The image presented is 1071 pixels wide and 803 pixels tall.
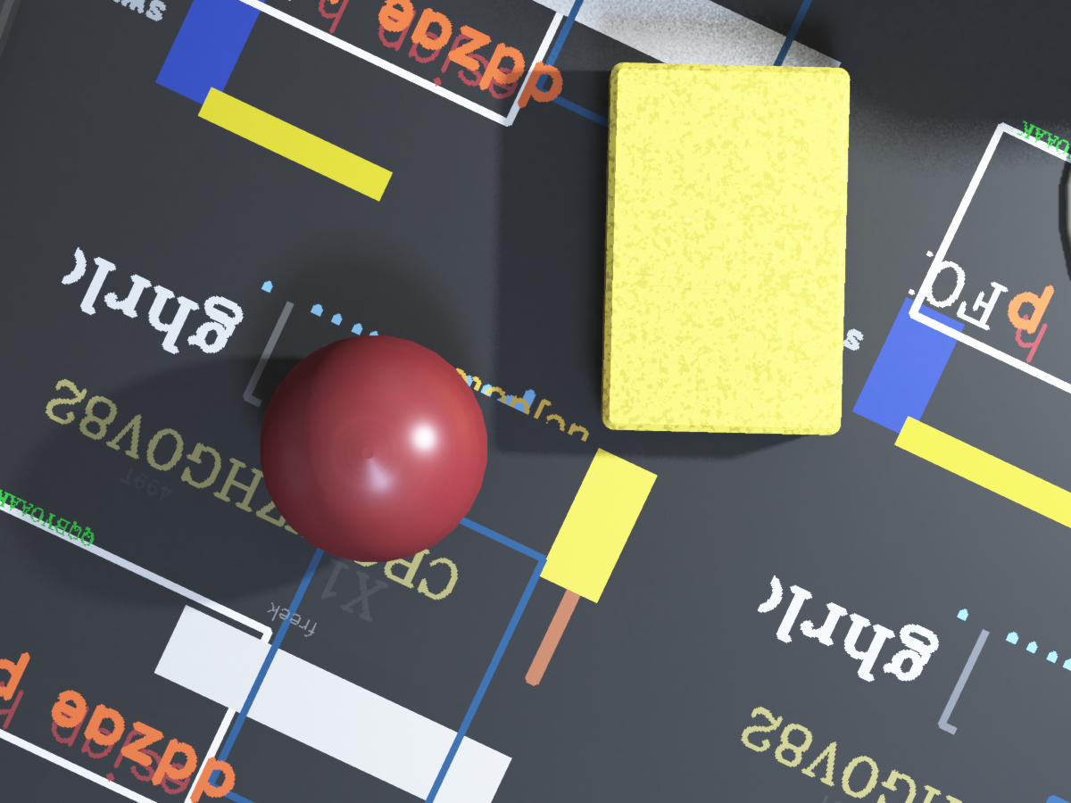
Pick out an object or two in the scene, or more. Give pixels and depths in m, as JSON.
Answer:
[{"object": "ball", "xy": [373, 448], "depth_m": 0.834}]

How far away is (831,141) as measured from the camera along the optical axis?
34.22 inches

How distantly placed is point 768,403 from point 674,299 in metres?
0.041

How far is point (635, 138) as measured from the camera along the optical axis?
0.869m

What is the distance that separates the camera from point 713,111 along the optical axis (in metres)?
0.869

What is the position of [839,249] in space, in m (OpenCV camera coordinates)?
(0.089, -0.045, 0.870)

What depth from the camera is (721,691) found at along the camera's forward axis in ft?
2.963

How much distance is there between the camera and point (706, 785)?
0.904 m

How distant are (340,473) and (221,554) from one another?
82mm

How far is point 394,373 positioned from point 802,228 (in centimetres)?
12.9

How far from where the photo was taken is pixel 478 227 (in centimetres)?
90.0

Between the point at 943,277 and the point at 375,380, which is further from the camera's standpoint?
the point at 943,277

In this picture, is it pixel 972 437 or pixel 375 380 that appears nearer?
pixel 375 380

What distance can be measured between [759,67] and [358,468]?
0.168m

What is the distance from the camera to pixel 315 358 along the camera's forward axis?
855 mm

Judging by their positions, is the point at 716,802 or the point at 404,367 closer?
the point at 404,367

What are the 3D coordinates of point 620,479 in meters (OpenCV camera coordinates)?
(0.026, 0.024, 0.902)

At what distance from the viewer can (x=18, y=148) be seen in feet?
2.951
